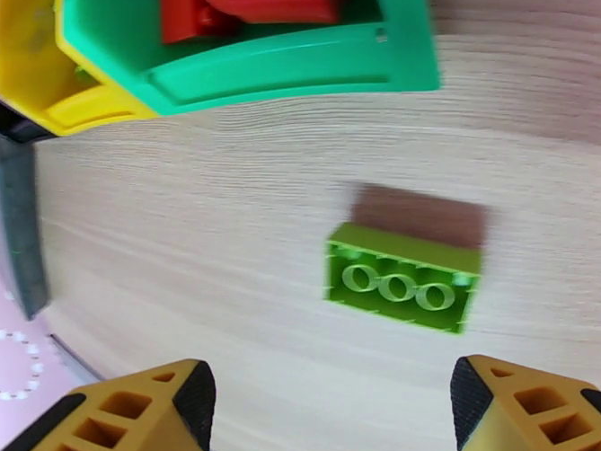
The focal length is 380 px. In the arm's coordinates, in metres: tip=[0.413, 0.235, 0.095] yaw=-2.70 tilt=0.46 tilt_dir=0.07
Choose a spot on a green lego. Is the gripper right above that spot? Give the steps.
Green lego: pixel (406, 278)
Where the gripper would land: (401, 270)
Error right in the picture ≈ 0.002 m
Error up in the picture ≈ -0.003 m
Picture right, in the arm's axes = (cos(yaw), sin(yaw)) = (cos(-2.70), sin(-2.70)) = (-0.904, -0.427)
Picture up, in the arm's axes = (-sin(yaw), cos(yaw)) = (0.427, -0.904)
Move = error right · picture right + error up · picture up = 0.002 · (-0.904, -0.427) + (-0.003) · (0.427, -0.904) = (-0.003, 0.002) m
New position = tip + move = (0.413, 0.235) + (-0.003, 0.002) = (0.410, 0.237) m
Distance to move = √((-0.003)² + 0.002²) = 0.004 m
Lined up (within 0.02 m)? 0.004 < 0.02, so yes
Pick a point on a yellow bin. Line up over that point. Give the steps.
Yellow bin: pixel (39, 82)
Where the gripper would land: (401, 270)
Error right in the picture ≈ -0.221 m
Error up in the picture ≈ 0.090 m
Picture right, in the arm's axes = (cos(yaw), sin(yaw)) = (cos(-2.70), sin(-2.70)) = (-0.904, -0.427)
Picture up, in the arm's axes = (-sin(yaw), cos(yaw)) = (0.427, -0.904)
Move = error right · picture right + error up · picture up = -0.221 · (-0.904, -0.427) + 0.090 · (0.427, -0.904) = (0.238, 0.013) m
New position = tip + move = (0.413, 0.235) + (0.238, 0.013) = (0.651, 0.248) m
Distance to move = √(0.238² + 0.013²) = 0.238 m
Already lined up (within 0.02 m)? 0.238 ≥ 0.02, so no
